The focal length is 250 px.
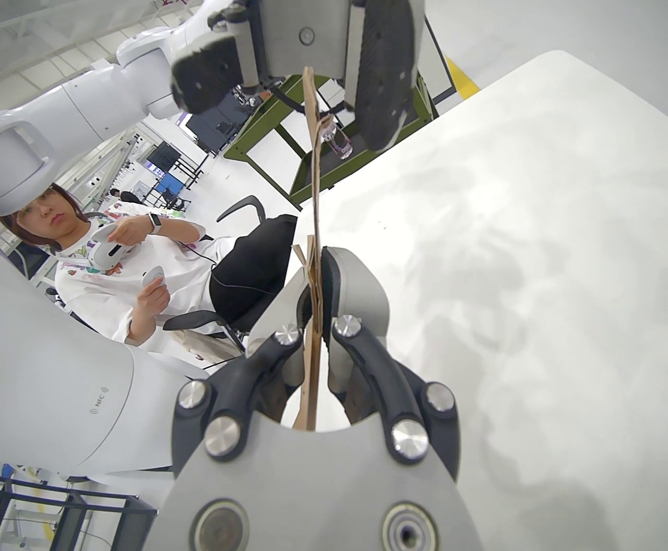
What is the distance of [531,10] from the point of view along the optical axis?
1171mm

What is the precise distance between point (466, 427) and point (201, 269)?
2.669ft

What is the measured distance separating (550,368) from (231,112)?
4519 mm

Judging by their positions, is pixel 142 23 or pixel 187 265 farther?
pixel 142 23

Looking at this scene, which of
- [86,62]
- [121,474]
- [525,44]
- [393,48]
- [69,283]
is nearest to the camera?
[393,48]

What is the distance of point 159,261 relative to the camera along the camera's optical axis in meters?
0.77

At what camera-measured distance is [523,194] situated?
288 millimetres

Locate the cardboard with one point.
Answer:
(314, 172)

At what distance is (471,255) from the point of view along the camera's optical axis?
0.972 ft

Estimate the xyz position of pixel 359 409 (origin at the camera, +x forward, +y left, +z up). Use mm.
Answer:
(78, -9, -48)

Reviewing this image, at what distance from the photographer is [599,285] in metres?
0.20

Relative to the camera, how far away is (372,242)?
423 mm

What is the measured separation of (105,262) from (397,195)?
2.732ft

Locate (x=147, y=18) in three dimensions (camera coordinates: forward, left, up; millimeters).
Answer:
(3951, 3333, 4339)

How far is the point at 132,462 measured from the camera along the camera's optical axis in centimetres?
36.2

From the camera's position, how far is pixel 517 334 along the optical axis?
0.23 meters

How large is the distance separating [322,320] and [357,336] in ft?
0.11

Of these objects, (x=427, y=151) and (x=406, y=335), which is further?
(x=427, y=151)
